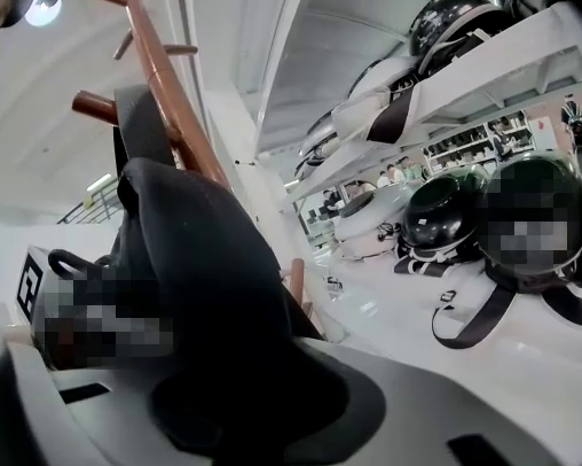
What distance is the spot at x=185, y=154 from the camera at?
The spot at x=185, y=154 sits about 0.134 metres away.
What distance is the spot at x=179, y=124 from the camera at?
The spot at x=179, y=124 sits about 0.134 metres away.
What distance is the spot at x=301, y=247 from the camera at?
The spot at x=301, y=247 sits about 1.433 metres away.
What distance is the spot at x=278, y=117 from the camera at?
The spot at x=278, y=117 sits about 0.907 metres away.
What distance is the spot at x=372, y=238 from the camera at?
The spot at x=372, y=238 sits about 0.729 metres away.
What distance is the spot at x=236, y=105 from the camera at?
The spot at x=236, y=105 sits about 1.405 metres away.
